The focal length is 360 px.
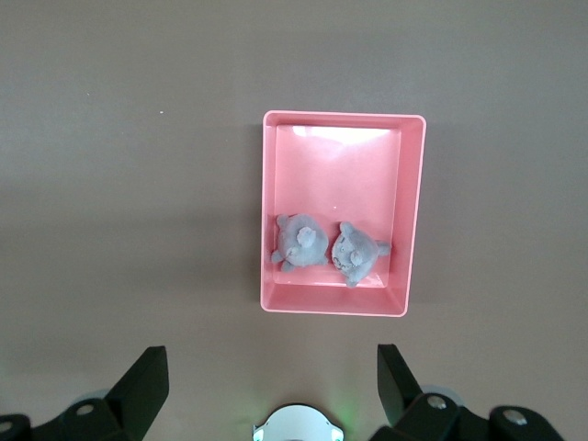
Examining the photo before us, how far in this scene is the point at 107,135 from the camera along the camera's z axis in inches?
25.16

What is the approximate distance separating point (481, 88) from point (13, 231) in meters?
0.903

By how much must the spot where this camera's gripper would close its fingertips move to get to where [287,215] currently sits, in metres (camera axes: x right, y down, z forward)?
(-0.006, -0.072, 0.495)

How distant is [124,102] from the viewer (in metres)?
0.626

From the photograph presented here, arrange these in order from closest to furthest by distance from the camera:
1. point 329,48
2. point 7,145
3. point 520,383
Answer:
point 329,48 < point 7,145 < point 520,383

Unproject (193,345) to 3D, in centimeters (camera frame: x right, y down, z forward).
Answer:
(-20.9, 25.2, 72.0)

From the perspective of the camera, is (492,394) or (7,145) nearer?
(7,145)

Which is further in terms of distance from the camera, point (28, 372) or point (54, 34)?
point (28, 372)

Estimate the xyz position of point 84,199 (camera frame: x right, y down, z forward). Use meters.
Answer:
(-0.399, -0.042, 0.666)

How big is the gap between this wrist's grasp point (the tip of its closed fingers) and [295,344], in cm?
57.8

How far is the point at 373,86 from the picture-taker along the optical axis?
1.984 ft

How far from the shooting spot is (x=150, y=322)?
28.08 inches

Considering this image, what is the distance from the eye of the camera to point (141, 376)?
12.4cm

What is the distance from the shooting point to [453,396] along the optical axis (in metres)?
0.721

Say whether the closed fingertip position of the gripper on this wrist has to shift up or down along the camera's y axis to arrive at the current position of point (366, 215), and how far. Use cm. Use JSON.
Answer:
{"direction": "up", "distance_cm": 7.2}

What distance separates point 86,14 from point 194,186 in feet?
1.112

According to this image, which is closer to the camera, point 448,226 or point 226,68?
point 226,68

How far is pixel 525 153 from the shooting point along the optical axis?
2.023 ft

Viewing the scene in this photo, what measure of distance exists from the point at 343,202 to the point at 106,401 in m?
0.563

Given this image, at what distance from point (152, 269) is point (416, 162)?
521 millimetres

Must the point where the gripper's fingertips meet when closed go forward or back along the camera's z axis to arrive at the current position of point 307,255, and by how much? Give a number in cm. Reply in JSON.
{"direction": "forward", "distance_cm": 43.7}

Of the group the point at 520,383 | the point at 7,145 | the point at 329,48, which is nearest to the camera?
the point at 329,48

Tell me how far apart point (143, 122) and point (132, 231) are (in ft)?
0.667

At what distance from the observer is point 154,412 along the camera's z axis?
0.440ft

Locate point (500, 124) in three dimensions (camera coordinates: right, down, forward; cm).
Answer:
(35.2, -16.8, 60.8)

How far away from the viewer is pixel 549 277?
2.168 ft

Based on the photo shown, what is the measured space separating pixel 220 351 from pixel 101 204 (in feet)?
1.212
